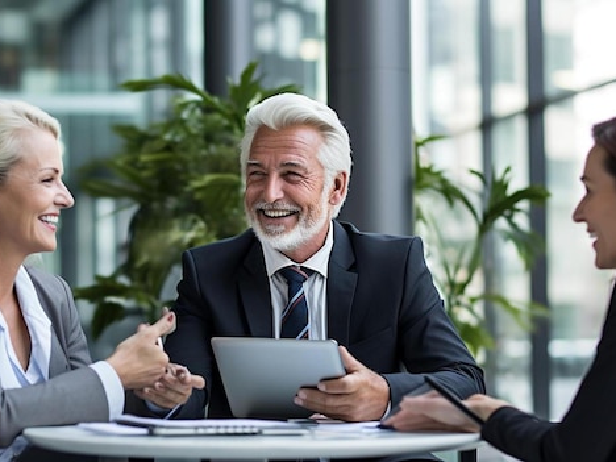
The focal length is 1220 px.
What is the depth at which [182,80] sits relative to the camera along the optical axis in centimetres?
600

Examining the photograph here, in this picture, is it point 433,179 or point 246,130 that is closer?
point 246,130

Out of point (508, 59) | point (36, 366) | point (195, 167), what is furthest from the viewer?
point (508, 59)

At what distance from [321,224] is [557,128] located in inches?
216

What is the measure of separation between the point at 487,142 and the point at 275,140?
651 centimetres

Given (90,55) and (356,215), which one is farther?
(90,55)

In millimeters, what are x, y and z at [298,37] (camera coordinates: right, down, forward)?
(-80, -1577, 9938)

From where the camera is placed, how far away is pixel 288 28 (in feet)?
32.6

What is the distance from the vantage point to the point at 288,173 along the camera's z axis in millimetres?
3006

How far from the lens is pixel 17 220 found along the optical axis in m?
2.59

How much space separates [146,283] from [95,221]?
298 cm

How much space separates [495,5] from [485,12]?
0.22 meters

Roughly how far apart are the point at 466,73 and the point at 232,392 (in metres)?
7.53

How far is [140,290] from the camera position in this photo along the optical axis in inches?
249

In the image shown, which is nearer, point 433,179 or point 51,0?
point 433,179

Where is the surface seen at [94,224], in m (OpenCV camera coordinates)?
(-1.63, -0.05, 9.27)

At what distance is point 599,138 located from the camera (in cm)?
224

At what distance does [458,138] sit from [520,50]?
1.23m

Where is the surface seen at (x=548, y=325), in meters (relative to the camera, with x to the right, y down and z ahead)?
(1.68, 0.66, 8.55)

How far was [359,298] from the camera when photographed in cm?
296

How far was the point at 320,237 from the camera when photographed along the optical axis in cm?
306

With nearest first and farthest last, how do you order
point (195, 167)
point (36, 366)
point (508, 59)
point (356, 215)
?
point (36, 366) → point (356, 215) → point (195, 167) → point (508, 59)

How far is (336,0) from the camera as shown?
5.26 metres
